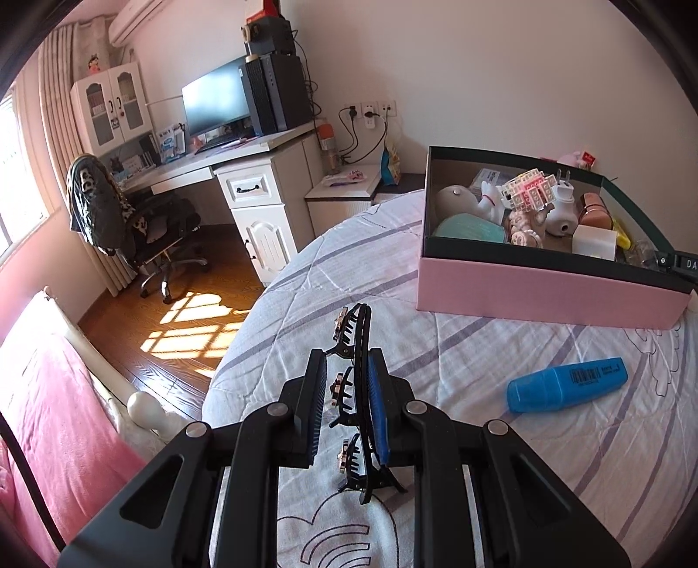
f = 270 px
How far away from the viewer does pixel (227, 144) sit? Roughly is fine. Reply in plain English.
Somewhere near 1.07 m.

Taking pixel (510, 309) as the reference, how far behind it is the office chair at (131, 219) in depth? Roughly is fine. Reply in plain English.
Depth difference is 0.93 m.

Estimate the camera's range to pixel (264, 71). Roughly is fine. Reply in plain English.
0.80 m from the camera.

